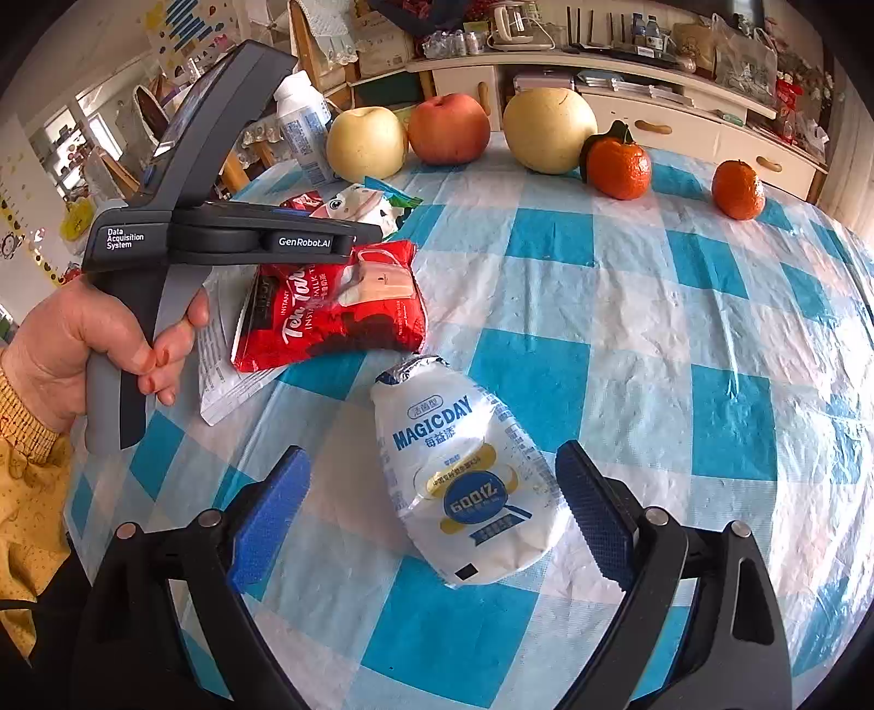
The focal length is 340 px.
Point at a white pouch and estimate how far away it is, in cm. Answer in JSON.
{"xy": [474, 494], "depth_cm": 11.0}
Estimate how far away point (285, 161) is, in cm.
43.2
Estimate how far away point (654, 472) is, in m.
0.111
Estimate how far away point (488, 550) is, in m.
0.095
